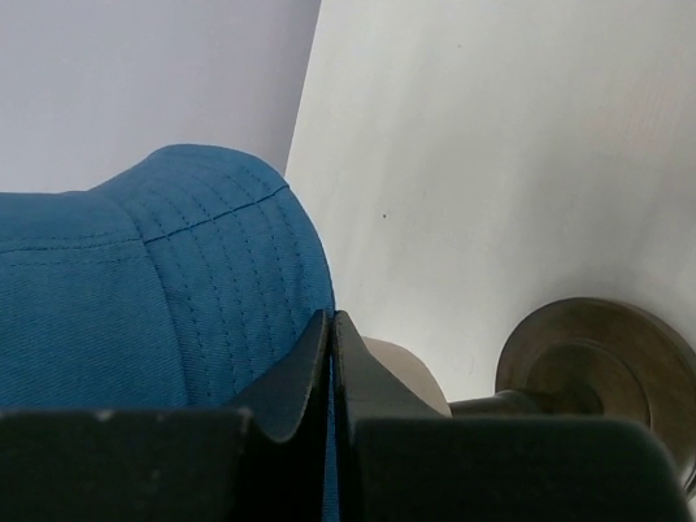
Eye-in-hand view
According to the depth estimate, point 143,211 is 15.3 centimetres from the camera.
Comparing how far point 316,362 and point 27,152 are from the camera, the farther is point 27,152.
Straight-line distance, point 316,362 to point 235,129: 74.5 centimetres.
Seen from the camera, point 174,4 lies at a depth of 69.0 centimetres.
